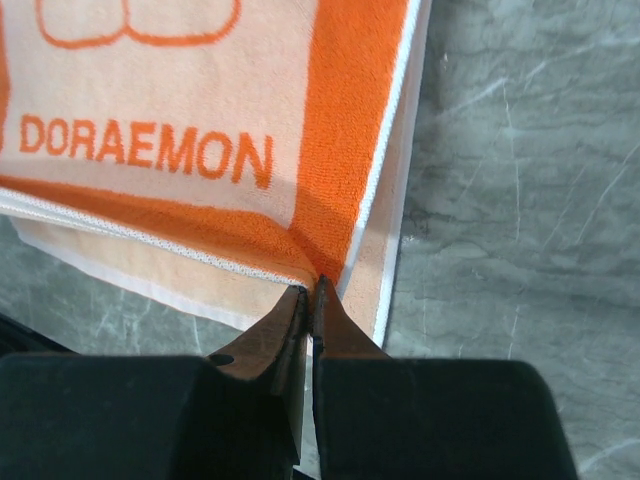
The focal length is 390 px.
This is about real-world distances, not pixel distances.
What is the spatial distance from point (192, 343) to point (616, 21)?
0.300m

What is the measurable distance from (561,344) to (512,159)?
0.087 metres

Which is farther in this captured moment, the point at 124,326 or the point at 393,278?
the point at 124,326

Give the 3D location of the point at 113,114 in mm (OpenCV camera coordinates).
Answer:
(-137, -79, 250)

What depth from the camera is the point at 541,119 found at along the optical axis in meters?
0.159

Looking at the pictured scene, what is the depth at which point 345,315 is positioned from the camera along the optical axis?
0.104 m

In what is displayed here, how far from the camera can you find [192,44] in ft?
0.700

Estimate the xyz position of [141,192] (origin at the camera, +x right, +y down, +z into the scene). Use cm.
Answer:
(-11.7, -2.9, 24.5)

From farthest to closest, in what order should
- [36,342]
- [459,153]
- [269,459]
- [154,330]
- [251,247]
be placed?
[36,342] → [154,330] → [251,247] → [459,153] → [269,459]

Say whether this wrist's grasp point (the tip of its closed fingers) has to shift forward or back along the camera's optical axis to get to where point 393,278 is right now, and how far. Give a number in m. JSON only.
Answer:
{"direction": "forward", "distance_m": 0.057}

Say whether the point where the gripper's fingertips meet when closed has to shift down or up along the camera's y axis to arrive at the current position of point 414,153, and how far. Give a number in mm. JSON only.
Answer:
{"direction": "up", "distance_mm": 58}

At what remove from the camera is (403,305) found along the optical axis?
20.8 cm

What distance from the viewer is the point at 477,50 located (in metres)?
0.163

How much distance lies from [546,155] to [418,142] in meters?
0.054

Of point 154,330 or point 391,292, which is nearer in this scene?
point 391,292

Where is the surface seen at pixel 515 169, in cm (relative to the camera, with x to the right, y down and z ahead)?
(8.1, -2.9, 16.8)

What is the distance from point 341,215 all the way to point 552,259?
9.6 cm

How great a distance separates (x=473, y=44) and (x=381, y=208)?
0.082 meters

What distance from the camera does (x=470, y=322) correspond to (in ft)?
0.638

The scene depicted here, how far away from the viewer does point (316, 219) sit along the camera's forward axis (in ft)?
0.648

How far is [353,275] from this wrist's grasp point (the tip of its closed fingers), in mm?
66

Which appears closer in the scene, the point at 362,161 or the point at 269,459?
the point at 269,459

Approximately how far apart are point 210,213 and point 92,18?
0.148m

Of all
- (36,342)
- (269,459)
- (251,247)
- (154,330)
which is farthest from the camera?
(36,342)

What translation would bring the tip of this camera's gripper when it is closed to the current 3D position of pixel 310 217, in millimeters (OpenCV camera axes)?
(-4, -29, 50)

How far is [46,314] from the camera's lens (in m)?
0.382

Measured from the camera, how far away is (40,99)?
0.910 ft
